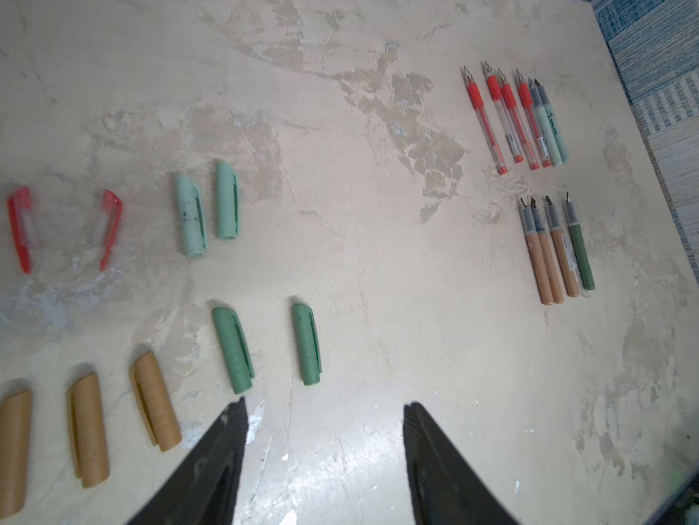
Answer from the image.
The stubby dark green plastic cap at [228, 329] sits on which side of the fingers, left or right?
Left
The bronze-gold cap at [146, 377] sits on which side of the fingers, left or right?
Left
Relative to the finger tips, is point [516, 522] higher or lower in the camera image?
Lower
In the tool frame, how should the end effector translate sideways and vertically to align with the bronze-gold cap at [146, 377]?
11.3 cm left, then 6.5 cm down
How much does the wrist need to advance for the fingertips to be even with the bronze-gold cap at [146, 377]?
~7.6 cm
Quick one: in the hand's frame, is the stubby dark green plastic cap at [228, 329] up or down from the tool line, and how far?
5.4 cm down
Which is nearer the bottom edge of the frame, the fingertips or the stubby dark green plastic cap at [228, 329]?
The fingertips
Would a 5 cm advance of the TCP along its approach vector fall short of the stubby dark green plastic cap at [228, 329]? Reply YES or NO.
YES
